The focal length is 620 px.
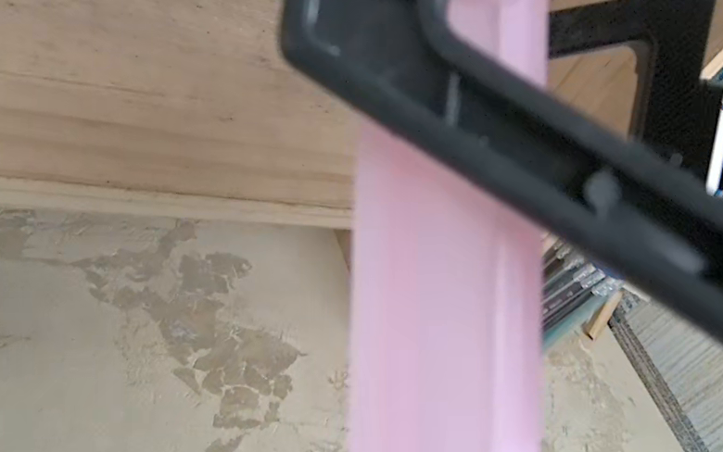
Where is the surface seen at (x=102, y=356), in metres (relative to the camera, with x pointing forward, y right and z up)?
(0.447, -0.166, -0.078)

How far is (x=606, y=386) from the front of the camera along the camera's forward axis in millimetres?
685

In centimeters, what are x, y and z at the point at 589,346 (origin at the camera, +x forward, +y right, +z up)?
(71.9, 27.3, -13.4)

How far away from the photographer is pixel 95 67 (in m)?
0.286

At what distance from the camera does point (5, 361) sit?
0.417 m

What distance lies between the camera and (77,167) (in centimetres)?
24.7

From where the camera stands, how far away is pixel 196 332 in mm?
490

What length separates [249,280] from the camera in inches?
21.49

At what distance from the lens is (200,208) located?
26.9cm

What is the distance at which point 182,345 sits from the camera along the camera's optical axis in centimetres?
47.7

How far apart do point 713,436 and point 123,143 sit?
756 millimetres

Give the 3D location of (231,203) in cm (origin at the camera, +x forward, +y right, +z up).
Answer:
(27.2, -5.3, 1.0)

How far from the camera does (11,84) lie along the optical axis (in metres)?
0.257
